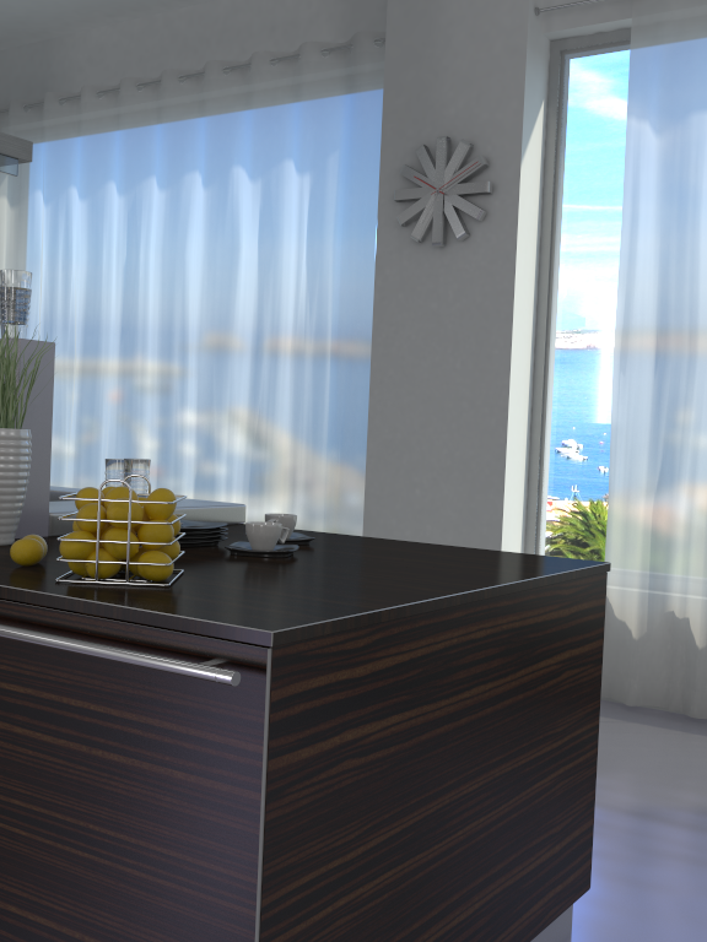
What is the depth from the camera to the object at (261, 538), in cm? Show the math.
Edge pixels: (227, 546), (298, 546)
Physical span across the line of sight ≈ 15.3 cm
Span in the image = 298 − 227 = 71 px
Focal length ≈ 1090 px
Depth = focal length × physical span / span in the image = 1090 × 15.3 / 71 = 234.9 cm
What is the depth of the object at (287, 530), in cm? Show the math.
Edge pixels: (272, 513), (301, 546)
Physical span across the line of sight ≈ 10.6 cm
Span in the image = √((301 − 272)² + (546 − 513)²) = 44 px
Depth = focal length × physical span / span in the image = 1090 × 10.6 / 44 = 262.6 cm
